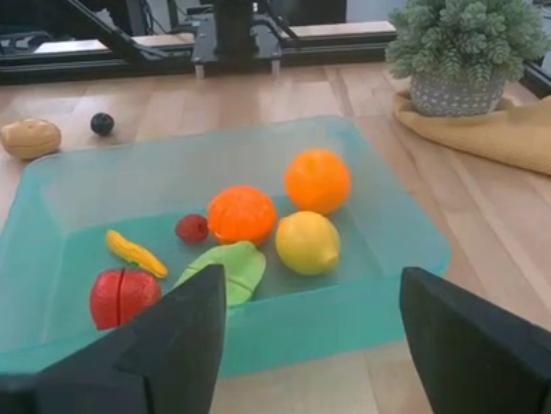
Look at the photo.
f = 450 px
Question: how far is the lemon from the camera along each axis (x right, y down, z forward)? give three numbers in centimeters.
Answer: (2.4, 1.1, 29.9)

Question: I need the 3D location of the small red berry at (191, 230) in the camera's coordinate frame (x right, y down, z forward). What is it in centimeters?
Answer: (-6.1, 0.8, 34.4)

